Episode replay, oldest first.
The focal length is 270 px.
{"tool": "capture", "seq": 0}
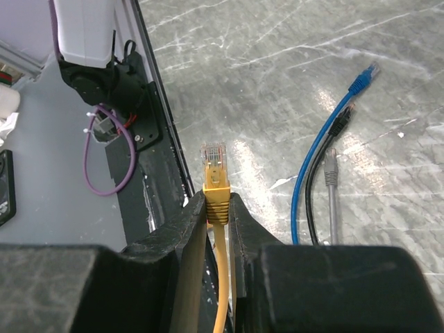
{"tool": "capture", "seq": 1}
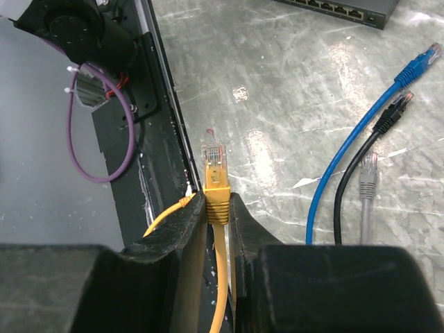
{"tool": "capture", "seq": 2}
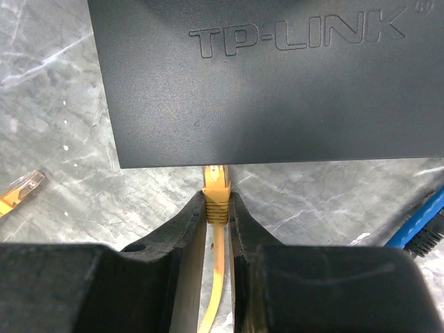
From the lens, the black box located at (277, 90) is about 4 in away.
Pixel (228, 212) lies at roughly 5 in from the camera.
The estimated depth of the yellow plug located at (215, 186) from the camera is 5 in.
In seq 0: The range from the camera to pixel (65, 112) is 22 in.
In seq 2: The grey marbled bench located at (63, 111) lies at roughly 6 in from the camera.
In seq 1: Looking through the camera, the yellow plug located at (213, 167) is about 5 in away.
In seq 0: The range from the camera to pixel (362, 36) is 13 in.
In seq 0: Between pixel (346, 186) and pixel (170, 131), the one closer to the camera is pixel (346, 186).
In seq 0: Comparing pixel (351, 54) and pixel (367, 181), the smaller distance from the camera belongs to pixel (367, 181).
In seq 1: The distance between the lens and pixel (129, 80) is 15 in.
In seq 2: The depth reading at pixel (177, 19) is 4 in.
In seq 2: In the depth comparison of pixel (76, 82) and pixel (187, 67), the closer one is pixel (187, 67).
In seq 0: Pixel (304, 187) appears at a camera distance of 13 in.
